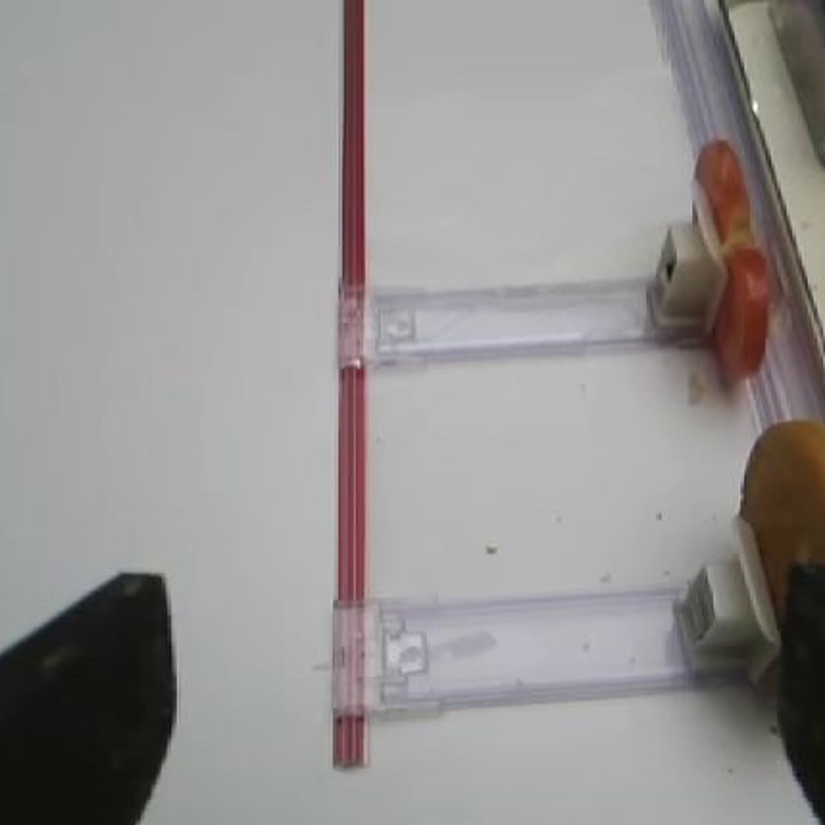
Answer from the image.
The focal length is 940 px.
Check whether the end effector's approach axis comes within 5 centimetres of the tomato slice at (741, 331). No.
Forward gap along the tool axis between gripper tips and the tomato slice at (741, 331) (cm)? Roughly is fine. 22 centimetres or so.
